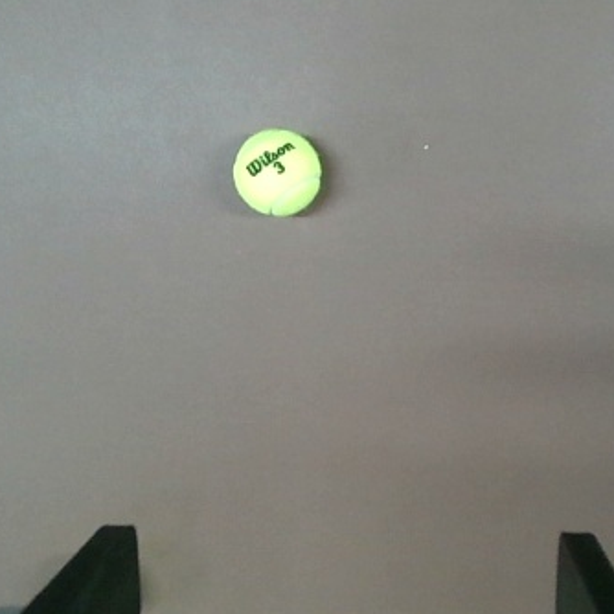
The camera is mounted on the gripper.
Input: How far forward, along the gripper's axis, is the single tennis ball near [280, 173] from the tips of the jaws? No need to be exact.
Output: Roughly 39 centimeters.
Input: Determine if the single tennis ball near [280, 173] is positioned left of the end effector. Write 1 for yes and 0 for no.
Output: 1
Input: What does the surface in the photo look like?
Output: It is a plain, smooth grey surface.
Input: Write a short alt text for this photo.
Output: A yellow-green Wilson tennis ball on a plain grey surface, with two dark gripper fingers at the bottom edge.
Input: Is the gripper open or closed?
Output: Open
